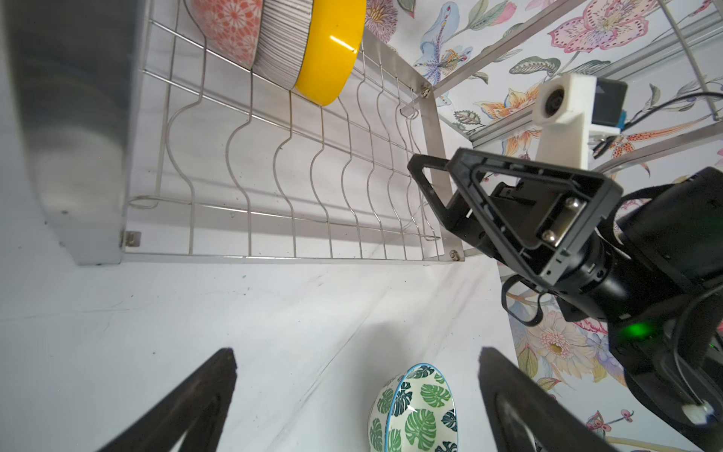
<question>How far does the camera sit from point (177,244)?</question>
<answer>about 19.2 cm</answer>
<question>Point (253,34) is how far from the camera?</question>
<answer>about 17.7 cm</answer>
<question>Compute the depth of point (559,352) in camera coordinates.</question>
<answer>about 57.6 cm</answer>
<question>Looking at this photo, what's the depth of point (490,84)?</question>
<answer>about 58.4 cm</answer>
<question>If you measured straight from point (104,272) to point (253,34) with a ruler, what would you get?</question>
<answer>about 17.9 cm</answer>
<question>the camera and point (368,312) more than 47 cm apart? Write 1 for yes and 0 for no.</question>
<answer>0</answer>
